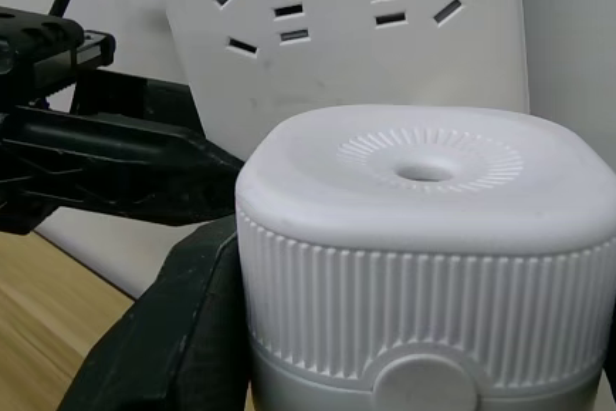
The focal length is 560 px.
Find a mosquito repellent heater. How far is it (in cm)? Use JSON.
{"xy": [430, 268], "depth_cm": 6.5}
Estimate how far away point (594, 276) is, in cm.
7.0
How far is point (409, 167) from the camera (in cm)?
8.8
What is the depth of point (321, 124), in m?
0.102
